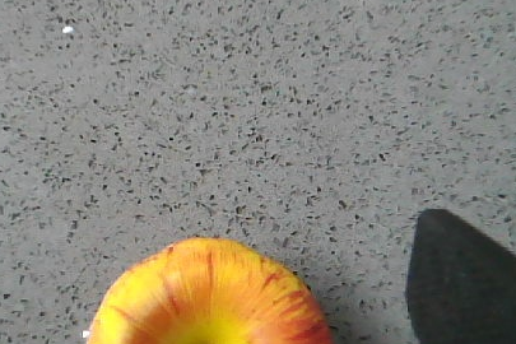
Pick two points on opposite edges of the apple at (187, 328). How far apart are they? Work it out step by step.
Physical span ≈ 6.6 cm
Edge pixels: (89, 328), (329, 328)
Span in pixels = 329 − 89 = 240 px
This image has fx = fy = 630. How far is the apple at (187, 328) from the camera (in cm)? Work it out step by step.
Distance = focal length × physical span / span in pixels = 630 × 6.6 / 240 = 17.3 cm
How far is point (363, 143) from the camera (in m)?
0.25
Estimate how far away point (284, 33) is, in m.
0.28
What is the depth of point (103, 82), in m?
0.27
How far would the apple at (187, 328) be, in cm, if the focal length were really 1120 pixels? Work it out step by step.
Distance = focal length × physical span / span in pixels = 1120 × 6.6 / 240 = 30.8 cm
